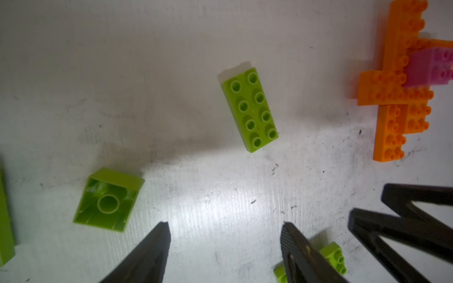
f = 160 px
Q1. What is the distance between the camera and the loose lime-green oblong brick at (250,109), in mm? Format: JSON
A1. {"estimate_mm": 137}

Q2. What is the distance between the camera and the small green square brick at (108,199), in mm? Format: JSON
A2. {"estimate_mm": 110}

Q3. What is the distance between the camera and the orange build, in mm? Format: JSON
A3. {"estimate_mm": 161}

